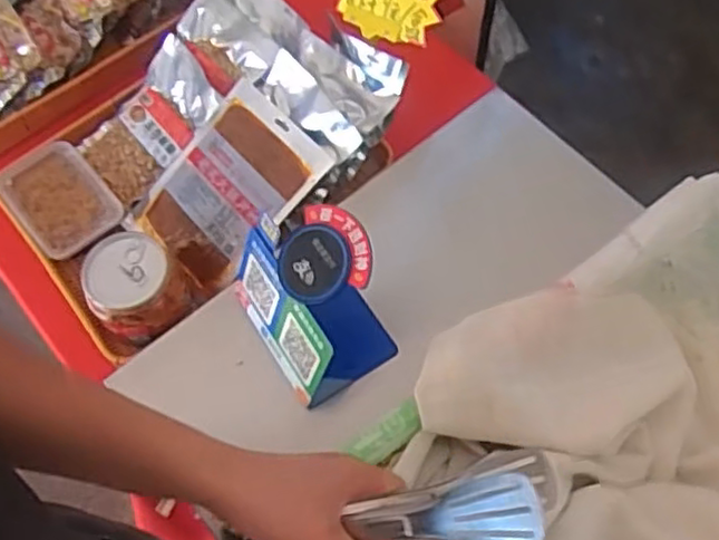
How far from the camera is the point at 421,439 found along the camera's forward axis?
676 mm

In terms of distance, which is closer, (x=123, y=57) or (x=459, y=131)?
(x=459, y=131)

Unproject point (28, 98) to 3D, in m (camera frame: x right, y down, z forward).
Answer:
(-0.485, -0.251, 1.093)

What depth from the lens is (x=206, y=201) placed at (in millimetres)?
969

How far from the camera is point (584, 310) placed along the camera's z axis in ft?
2.32

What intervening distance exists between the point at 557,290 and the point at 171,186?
534 millimetres

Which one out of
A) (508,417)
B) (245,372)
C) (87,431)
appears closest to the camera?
(87,431)

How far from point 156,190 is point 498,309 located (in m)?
0.52

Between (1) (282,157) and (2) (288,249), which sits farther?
(1) (282,157)

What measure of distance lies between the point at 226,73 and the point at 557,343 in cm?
58.4

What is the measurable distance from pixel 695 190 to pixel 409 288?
1.132 ft

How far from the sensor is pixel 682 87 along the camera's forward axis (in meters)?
2.08

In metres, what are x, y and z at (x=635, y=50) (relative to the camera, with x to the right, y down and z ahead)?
(0.788, -0.625, 2.186)

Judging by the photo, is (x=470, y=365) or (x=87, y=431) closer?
(x=87, y=431)

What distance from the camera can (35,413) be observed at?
0.47 metres

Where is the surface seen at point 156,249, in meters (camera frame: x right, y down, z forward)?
(-0.240, -0.024, 0.888)

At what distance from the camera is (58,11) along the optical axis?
1111mm

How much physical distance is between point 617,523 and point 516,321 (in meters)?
0.19

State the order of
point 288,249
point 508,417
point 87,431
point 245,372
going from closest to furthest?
point 87,431 < point 508,417 < point 288,249 < point 245,372

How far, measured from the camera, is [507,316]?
70.0 cm

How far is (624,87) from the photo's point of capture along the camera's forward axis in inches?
83.63

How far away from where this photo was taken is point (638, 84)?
211.3 centimetres

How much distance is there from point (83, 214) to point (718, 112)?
1.44 m
